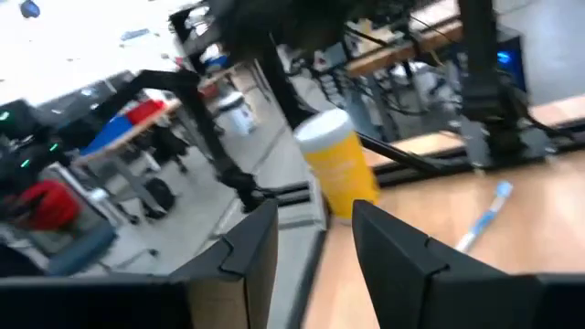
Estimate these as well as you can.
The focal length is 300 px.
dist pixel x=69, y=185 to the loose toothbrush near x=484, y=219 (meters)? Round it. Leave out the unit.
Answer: 2.91
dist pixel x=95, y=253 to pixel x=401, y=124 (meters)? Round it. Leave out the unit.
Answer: 2.54
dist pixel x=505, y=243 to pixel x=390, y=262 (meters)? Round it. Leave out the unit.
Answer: 0.46
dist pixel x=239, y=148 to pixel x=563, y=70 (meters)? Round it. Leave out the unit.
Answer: 3.67
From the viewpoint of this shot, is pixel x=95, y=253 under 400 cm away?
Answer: Yes.
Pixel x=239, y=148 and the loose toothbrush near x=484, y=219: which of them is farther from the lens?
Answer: pixel x=239, y=148
